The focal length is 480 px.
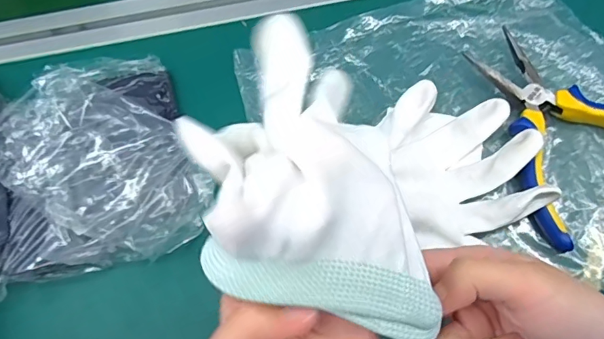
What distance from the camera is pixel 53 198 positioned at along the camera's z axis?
329 mm

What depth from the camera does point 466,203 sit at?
296 millimetres

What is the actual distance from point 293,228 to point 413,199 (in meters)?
0.156

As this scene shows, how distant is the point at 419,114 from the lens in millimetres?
309

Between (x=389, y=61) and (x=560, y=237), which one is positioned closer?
(x=560, y=237)

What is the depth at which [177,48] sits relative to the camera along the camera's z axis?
1.251 ft

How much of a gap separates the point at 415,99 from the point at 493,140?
0.211 ft

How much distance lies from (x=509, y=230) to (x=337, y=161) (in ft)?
0.598

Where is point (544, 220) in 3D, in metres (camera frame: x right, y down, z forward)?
(0.153, 0.032, 0.286)

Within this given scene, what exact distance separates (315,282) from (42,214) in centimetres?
23.1

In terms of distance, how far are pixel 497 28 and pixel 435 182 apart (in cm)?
13.1

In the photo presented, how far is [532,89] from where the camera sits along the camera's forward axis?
0.311 m

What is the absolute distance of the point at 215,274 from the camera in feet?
0.567

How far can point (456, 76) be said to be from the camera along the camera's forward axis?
337 mm

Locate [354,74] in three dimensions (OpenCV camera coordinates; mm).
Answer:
(41, -71, 352)

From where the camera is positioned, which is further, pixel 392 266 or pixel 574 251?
pixel 574 251

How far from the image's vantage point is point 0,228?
32.7 cm

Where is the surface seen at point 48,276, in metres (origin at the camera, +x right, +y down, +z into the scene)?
(-0.160, 0.068, 0.323)

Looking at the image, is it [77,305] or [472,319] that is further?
[77,305]

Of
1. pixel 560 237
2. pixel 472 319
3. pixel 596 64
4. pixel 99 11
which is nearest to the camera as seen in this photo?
pixel 472 319

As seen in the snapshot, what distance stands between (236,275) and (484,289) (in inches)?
4.31

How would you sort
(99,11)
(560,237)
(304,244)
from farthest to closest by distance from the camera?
(99,11)
(560,237)
(304,244)

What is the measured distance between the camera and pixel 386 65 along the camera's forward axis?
351 millimetres
